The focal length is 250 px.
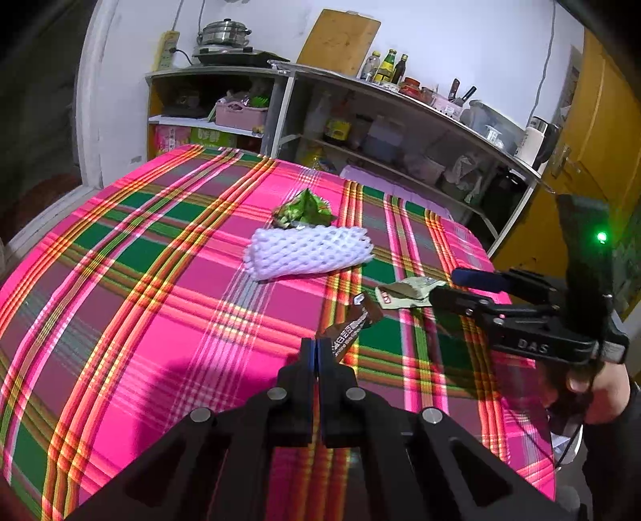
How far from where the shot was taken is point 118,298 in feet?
0.448

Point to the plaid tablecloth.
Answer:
(160, 289)

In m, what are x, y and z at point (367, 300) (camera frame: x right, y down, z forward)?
(0.040, 0.017, 0.197)

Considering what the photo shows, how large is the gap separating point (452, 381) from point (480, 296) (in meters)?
0.072

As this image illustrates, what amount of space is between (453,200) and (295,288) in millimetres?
1231

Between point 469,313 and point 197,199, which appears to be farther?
point 197,199

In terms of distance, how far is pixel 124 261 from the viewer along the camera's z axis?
0.160 meters

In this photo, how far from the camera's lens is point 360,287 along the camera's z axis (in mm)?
213

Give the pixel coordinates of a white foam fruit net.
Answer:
[309, 251]

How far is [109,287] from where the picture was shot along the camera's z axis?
0.458ft

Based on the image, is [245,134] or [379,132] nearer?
[245,134]

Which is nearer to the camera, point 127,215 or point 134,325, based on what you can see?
point 134,325

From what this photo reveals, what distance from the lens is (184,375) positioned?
0.121 metres

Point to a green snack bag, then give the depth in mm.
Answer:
(305,211), 230 mm

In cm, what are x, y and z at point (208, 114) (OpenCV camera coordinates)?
(-49.3, -74.8, 84.5)

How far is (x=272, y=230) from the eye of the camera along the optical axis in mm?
175

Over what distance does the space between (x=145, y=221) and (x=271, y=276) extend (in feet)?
0.499

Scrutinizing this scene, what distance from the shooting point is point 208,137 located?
903 millimetres

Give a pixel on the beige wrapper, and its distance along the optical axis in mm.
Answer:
(405, 291), 211 mm

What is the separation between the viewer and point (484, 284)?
19.6cm

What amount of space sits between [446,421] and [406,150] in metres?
1.247

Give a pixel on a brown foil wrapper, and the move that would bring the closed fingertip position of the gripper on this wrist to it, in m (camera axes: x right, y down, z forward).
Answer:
(353,325), offset (0.024, -0.004, 0.036)
